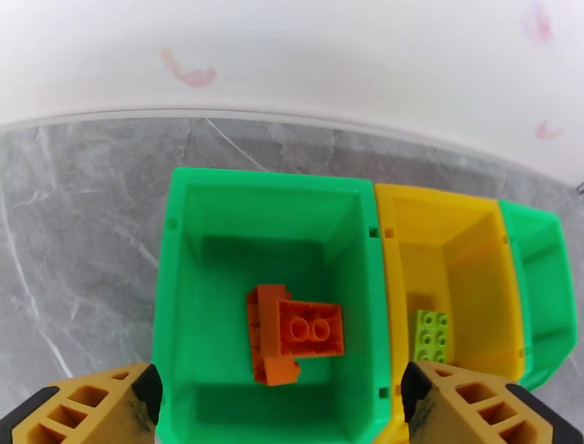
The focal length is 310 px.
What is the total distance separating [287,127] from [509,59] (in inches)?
10.28

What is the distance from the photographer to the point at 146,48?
22.0 cm

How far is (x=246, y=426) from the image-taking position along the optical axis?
18.1 centimetres

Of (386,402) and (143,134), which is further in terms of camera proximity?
(143,134)

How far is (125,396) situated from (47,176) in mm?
268

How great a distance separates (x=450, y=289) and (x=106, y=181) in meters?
0.327

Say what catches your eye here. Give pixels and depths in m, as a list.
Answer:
- yellow bin (481,241): 0.209 m

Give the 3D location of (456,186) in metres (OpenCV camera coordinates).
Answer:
(0.196, -0.050, 0.299)

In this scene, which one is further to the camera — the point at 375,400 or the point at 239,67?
the point at 239,67

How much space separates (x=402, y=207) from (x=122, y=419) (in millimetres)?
193

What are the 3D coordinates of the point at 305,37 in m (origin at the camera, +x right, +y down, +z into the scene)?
(0.020, -0.169, 0.225)

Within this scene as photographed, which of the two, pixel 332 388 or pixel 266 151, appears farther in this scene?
pixel 266 151

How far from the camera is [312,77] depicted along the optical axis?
269mm

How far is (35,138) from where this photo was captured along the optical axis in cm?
23.9

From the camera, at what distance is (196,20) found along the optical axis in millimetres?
203

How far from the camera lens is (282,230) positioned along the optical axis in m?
0.222

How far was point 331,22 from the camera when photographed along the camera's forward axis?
8.23 inches

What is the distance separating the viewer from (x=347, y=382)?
172mm
